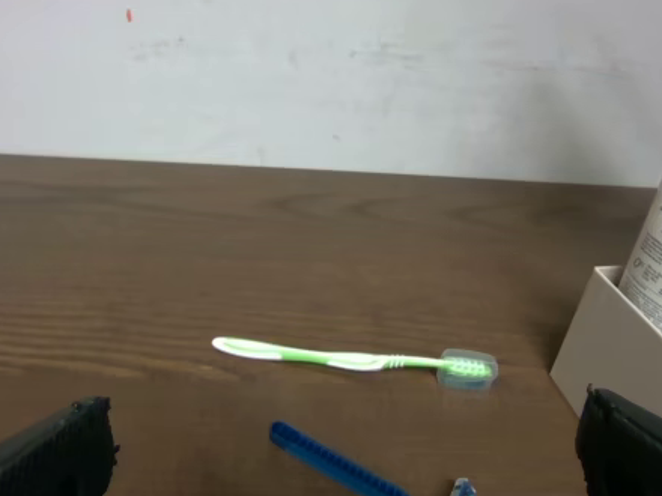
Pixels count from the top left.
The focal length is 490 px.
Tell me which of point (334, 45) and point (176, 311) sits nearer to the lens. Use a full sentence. Measured from the camera, the closer of point (334, 45) and point (176, 311) is point (176, 311).
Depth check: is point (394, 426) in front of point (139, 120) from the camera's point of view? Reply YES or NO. YES
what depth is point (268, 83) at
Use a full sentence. Point (268, 83) has a depth from the camera of 0.559 m.
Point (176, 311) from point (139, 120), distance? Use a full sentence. The straight-line distance between point (176, 311) and point (139, 120) is 0.306 m.
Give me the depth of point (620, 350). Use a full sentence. From the lens, point (620, 350) is about 0.256 m away.
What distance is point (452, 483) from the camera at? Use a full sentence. Relative to the camera, point (452, 483) sits at a depth of 0.266 m.
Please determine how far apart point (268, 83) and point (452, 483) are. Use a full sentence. Measured point to point, point (268, 83) and point (452, 483) are 0.454 m apart.
